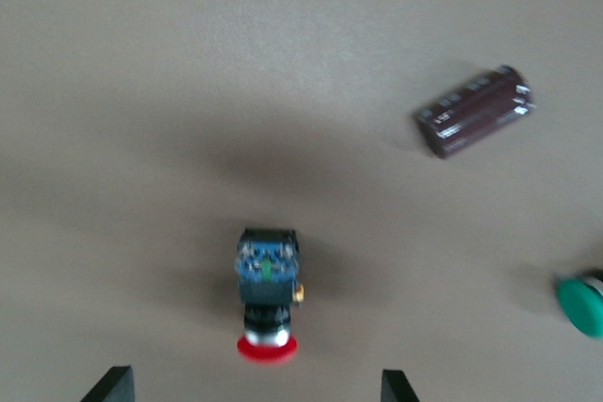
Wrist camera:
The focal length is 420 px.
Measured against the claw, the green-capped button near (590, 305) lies right.
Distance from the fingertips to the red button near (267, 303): 85 millimeters.
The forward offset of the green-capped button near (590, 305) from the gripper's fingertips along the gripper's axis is 86 millimeters.
